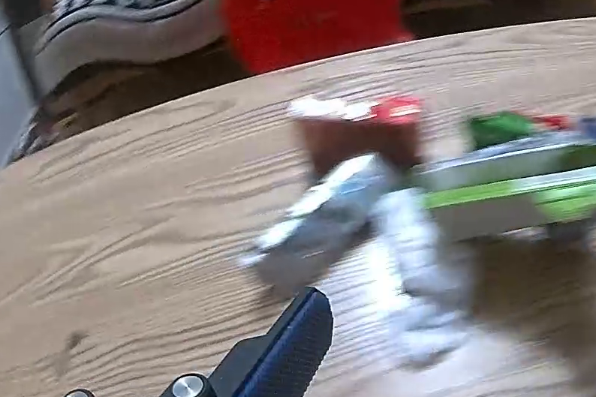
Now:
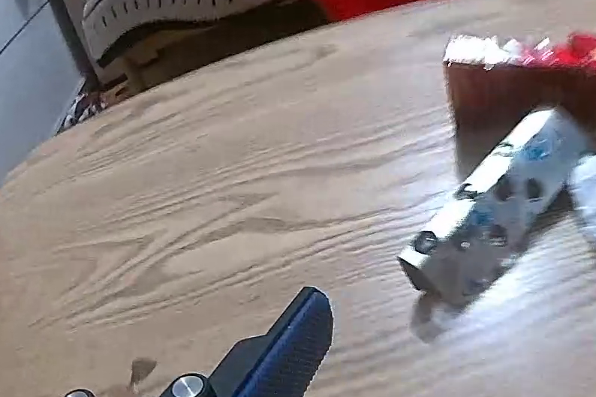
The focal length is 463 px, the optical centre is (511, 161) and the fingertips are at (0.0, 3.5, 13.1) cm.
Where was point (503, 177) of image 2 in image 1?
[321, 205]
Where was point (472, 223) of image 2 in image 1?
[294, 239]
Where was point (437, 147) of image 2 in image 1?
[298, 183]
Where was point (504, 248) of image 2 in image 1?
[321, 258]
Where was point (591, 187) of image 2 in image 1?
[392, 215]
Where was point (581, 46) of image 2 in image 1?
[392, 104]
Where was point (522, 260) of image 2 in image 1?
[337, 268]
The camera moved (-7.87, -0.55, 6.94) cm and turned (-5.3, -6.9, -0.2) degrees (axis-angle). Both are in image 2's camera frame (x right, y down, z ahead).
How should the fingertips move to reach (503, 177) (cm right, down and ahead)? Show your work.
Same point in image 1: (321, 205)
Lens distortion: too large to triangulate
Depth ≈ 20.5 cm
Right of the camera = (x - centre x) · depth / focal length = (503 - 511) · 20.5 / 463 = -0.4 cm
Down from the camera = (y - centre y) · depth / focal length = (177 - 161) · 20.5 / 463 = 0.7 cm
From the fingertips = (right, down, depth) - fingertips = (-0.4, 0.7, 20.5) - (0.0, 3.5, 13.1) = (-0.4, -2.8, 7.4) cm
Is that point where the fingertips would close? no
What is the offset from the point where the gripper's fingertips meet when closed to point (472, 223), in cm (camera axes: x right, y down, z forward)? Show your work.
Same point in image 1: (294, 239)
Lens distortion: too large to triangulate
Depth ≈ 19.1 cm
Right of the camera = (x - centre x) · depth / focal length = (472 - 511) · 19.1 / 463 = -1.6 cm
Down from the camera = (y - centre y) · depth / focal length = (223 - 161) · 19.1 / 463 = 2.6 cm
From the fingertips = (right, down, depth) - fingertips = (-1.6, 2.6, 19.1) - (0.0, 3.5, 13.1) = (-1.6, -0.9, 6.0) cm
Is that point where the fingertips would close? no
